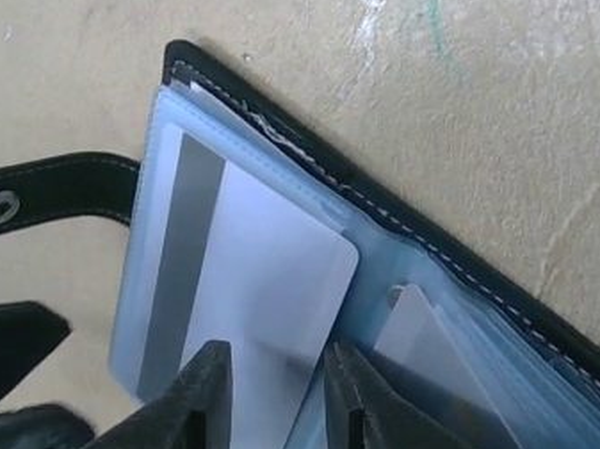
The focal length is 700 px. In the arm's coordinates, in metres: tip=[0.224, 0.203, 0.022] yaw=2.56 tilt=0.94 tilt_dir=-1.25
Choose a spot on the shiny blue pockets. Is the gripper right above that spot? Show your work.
Shiny blue pockets: at (558, 396)
Going straight down, the gripper lands at: (291, 349)
Gap right in the image: about 0.058 m
Gap up in the image: about 0.010 m (as if seen from straight overhead; perspective puts the point's pixel below the landing spot)
Image right, in the arm's axes = (cos(yaw), sin(yaw)) = (cos(2.56), sin(2.56)) = (-0.836, 0.549)
Image up, in the arm's axes = (-sin(yaw), cos(yaw)) = (-0.549, -0.836)
Move = gap right * image right + gap up * image up = 0.058 * (-0.836, 0.549) + 0.010 * (-0.549, -0.836) = (-0.054, 0.023) m
Target = tip + move = (0.224, 0.203) + (-0.054, 0.023) = (0.170, 0.226) m
Length of the move = sqrt((-0.054)^2 + 0.023^2) = 0.059 m
Lined up (within 0.02 m)? 0.059 >= 0.02, so no
